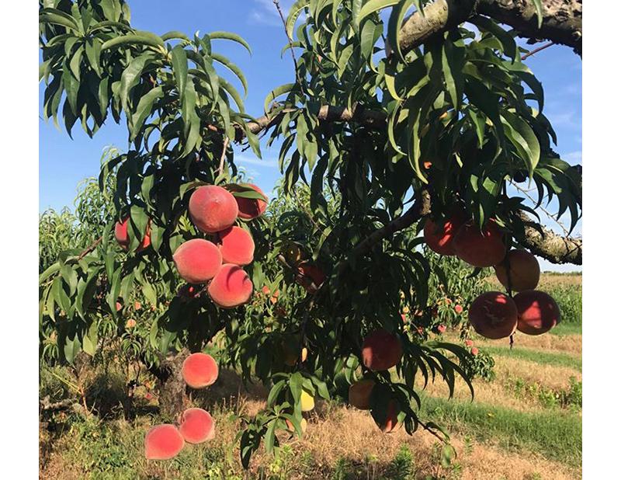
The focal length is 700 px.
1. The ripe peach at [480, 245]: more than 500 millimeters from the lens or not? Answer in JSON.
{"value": true}
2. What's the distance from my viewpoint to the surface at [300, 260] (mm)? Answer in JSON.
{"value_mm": 1295}
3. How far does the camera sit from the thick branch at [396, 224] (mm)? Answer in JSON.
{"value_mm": 1135}
